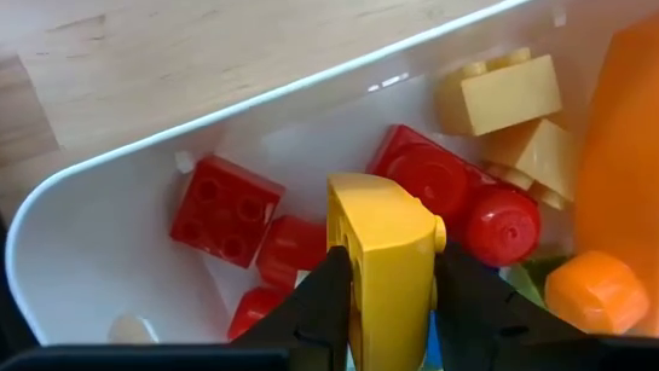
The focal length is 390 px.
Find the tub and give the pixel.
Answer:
[104,177]

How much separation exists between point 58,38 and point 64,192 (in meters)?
0.10

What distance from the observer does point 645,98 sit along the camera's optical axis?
0.10m

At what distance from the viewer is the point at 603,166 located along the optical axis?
0.375ft

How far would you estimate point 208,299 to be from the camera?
0.16m

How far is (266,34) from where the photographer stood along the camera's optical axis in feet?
0.52

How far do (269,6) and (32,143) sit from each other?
0.366 feet

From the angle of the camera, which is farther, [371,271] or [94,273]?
[94,273]

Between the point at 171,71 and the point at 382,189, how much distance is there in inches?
4.03

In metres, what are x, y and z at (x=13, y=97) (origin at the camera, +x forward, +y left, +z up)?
(0.162, 0.126, 0.035)

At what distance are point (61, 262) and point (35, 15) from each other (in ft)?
0.37

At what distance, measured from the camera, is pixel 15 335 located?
0.515 ft

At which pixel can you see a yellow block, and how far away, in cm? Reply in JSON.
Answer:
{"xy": [380, 231], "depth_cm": 8.9}

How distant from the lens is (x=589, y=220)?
12.4 centimetres

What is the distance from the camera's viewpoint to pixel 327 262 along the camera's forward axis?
0.09 meters

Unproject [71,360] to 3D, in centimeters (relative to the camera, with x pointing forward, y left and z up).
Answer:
(3.6, 2.3, -1.6)

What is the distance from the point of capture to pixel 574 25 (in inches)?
5.88

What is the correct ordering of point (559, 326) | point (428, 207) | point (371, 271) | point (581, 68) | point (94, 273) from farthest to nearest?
point (581, 68) → point (428, 207) → point (94, 273) → point (371, 271) → point (559, 326)

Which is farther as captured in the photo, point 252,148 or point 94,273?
point 252,148
